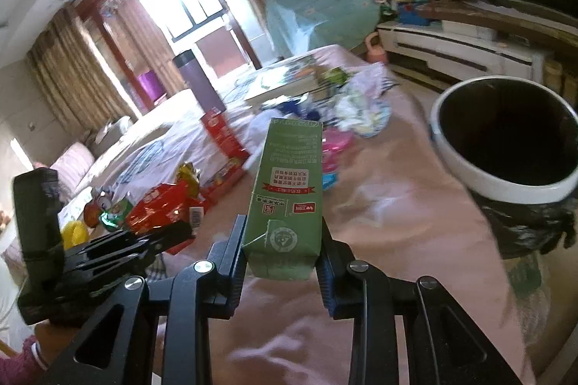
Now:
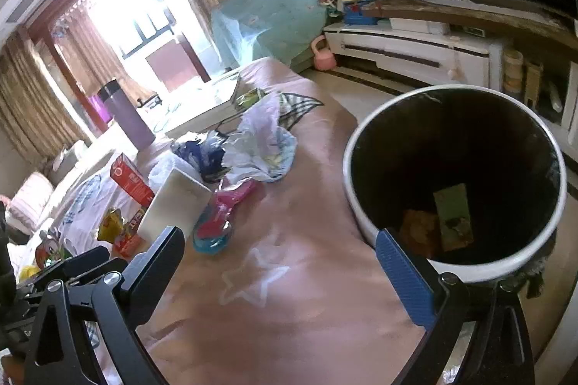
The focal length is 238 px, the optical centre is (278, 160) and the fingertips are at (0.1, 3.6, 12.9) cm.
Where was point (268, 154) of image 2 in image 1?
[371, 111]
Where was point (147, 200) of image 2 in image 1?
[238, 151]
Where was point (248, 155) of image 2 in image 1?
[356, 109]
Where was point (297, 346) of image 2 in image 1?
[411, 259]
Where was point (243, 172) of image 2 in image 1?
[353, 122]
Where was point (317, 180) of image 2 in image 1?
[411, 134]
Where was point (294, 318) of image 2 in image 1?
[408, 235]
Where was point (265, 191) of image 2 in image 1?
[363, 144]
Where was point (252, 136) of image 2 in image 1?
[361, 94]
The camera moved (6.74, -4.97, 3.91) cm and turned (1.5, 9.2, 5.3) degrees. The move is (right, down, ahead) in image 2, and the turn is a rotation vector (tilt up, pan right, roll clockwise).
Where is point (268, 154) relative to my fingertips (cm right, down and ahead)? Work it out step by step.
Match in image 1: (371, 111)
Lens distortion: too large to triangulate
Depth ≈ 21.8 cm
Right of the camera = (x − centre x) × depth / focal length = (268 − 278) × 21.8 / 238 = -0.9 cm
Down from the camera = (y − centre y) × depth / focal length = (154 − 160) × 21.8 / 238 = -0.5 cm
Offset = (right, down, depth) − fingertips = (-0.9, -0.5, 21.8) − (0.1, 3.6, 12.9) = (-1.0, -4.1, 8.9) cm
Is that point where the fingertips would close? no
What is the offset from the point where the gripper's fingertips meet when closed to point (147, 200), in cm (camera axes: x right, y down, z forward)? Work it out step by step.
Match in image 1: (238, 151)
Lens distortion: too large to triangulate
Depth ≈ 30.5 cm
Right of the camera ≈ -19.0 cm
Down from the camera ≈ 5.8 cm
Offset = (right, down, depth) − fingertips = (-19.0, 5.8, 30.5) − (0.1, 3.6, 12.9) = (-19.1, 2.2, 17.6) cm
Is that point where the fingertips would close? no
